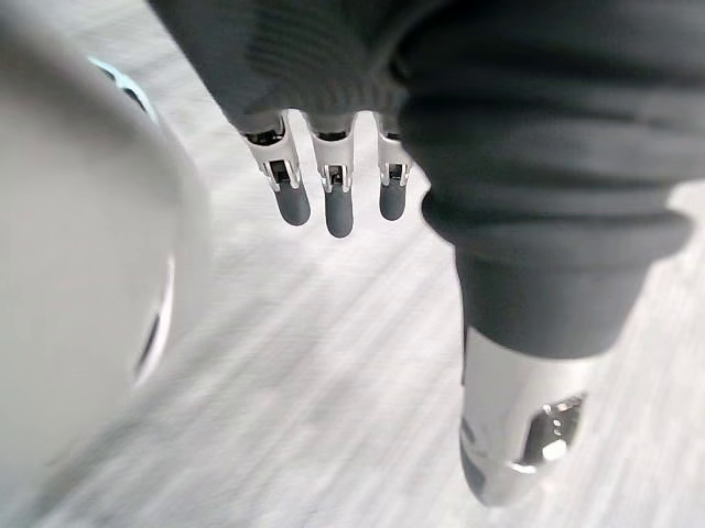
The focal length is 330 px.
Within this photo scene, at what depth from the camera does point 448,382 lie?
792 millimetres

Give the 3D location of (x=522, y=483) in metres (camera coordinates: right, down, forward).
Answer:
(0.039, 0.051, 0.081)

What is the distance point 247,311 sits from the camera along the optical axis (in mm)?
557

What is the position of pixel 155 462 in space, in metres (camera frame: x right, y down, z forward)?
(-0.298, 0.274, 0.477)

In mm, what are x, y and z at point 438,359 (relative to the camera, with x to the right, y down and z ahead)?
(181, 202, 780)

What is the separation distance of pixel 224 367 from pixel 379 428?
1.116 ft

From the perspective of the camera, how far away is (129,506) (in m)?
0.459

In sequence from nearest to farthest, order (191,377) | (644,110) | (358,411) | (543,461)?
(644,110) < (543,461) < (191,377) < (358,411)

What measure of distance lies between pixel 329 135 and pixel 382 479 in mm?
724

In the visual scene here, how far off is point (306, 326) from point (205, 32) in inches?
22.22

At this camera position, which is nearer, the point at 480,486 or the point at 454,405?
the point at 480,486

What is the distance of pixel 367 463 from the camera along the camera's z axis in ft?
2.162

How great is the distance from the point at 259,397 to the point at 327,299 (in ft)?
0.677

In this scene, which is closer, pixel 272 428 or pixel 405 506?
pixel 272 428

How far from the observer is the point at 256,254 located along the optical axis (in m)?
0.570

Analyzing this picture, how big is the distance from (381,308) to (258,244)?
28.4 centimetres

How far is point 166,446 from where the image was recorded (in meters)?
0.486

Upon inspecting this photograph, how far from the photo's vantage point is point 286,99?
80 millimetres

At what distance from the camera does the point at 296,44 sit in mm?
57

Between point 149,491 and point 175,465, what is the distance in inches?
1.69

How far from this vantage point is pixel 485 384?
6.4 cm

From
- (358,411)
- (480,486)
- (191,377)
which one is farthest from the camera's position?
(358,411)

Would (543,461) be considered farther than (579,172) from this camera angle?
Yes
